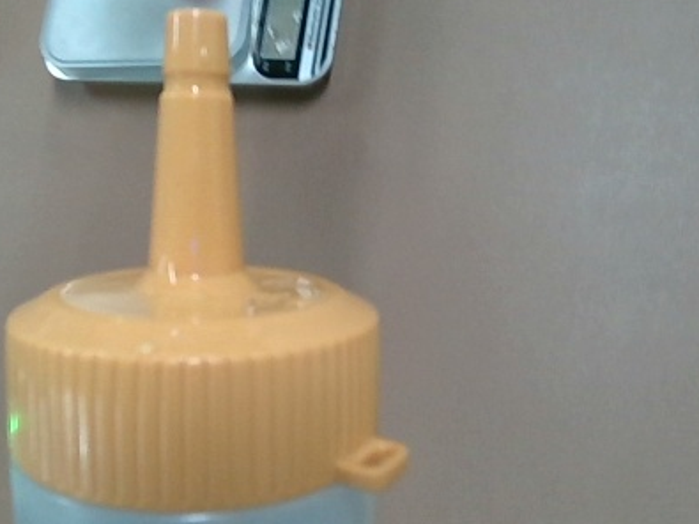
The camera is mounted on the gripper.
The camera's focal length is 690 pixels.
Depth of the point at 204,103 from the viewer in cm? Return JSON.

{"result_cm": 9.3}

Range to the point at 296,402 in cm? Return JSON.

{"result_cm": 8.0}

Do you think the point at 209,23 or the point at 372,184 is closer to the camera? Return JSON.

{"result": "point at 209,23"}

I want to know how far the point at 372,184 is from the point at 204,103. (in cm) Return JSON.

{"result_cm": 32.7}

